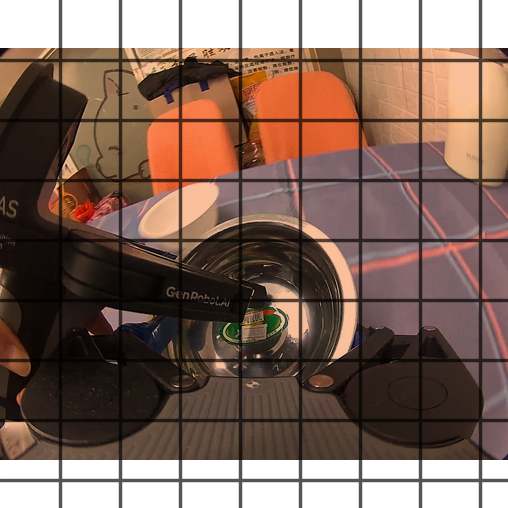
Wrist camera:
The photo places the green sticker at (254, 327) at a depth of 14 cm.
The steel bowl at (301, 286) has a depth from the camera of 15 cm.
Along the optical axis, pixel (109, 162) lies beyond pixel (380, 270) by 114 cm.
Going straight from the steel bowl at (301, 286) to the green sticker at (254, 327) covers 4 cm.
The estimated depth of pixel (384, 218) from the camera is 24 cm.
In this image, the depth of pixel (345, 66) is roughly 85 cm.
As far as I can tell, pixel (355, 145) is 73 cm from the camera.
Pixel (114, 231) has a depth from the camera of 42 cm.
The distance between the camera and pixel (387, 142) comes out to 76 cm.
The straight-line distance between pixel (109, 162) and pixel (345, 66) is 158 cm.
